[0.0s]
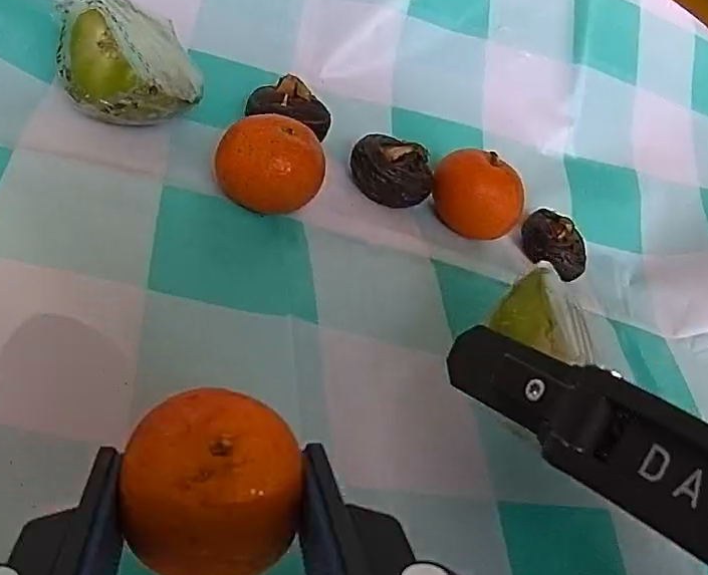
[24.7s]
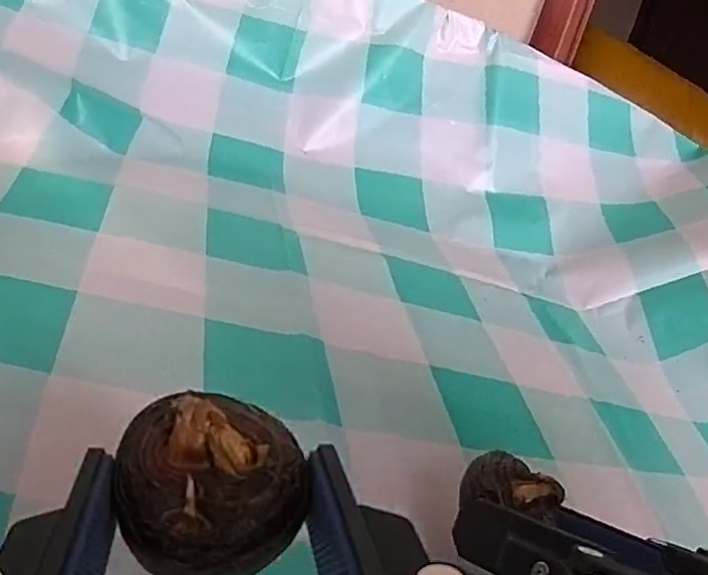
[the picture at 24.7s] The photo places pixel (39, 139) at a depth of 13 inches.
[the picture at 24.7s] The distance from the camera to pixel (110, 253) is 11 inches.
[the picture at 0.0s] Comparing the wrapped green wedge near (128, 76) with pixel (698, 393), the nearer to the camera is the wrapped green wedge near (128, 76).
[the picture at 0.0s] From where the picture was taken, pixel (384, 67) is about 13 inches away.
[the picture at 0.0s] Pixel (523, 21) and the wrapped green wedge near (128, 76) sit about 10 inches from each other.
